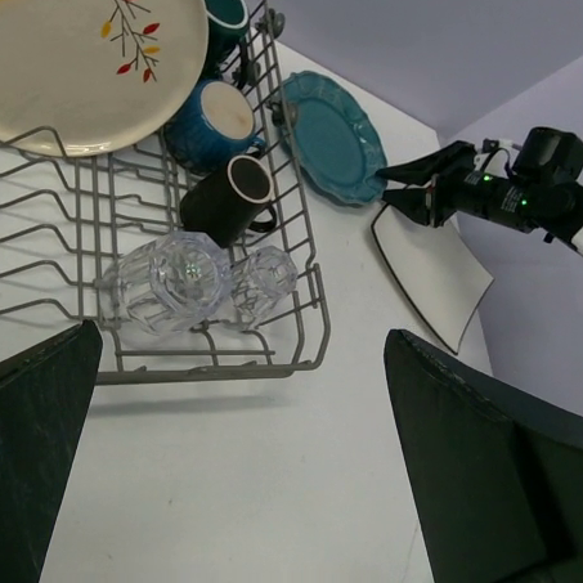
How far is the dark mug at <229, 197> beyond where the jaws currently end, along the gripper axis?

25.6 centimeters.

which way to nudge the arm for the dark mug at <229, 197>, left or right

Left.

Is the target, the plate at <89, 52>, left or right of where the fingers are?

Left.

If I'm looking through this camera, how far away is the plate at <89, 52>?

38.2 centimeters.

